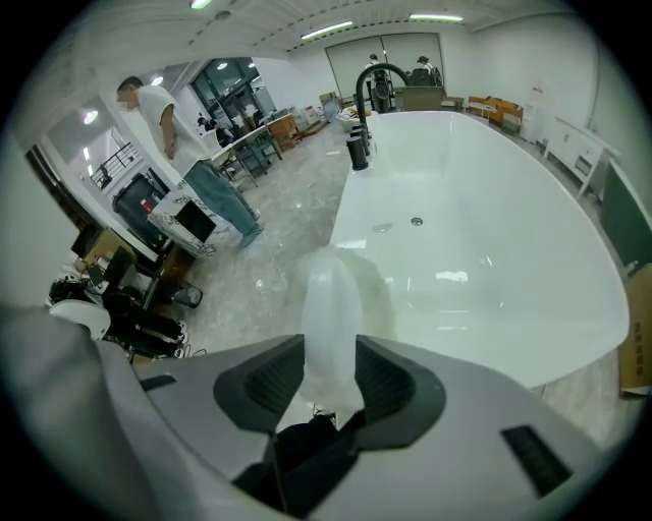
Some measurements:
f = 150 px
The distance from the camera to the spot at (247, 209) is 1.4 m.
Measured from the camera, the spot at (198, 245) is 1.4 m away.
The spot at (310, 212) has a depth from the camera of 1.3 m.
distance from the spot at (217, 253) to the spot at (198, 232) is roughly 0.3 m
The difference in camera distance, the spot at (217, 253) minus the spot at (403, 180), is 0.5 m.
Comparing the spot at (198, 232) with the spot at (467, 218), the object at greater depth is the spot at (198, 232).
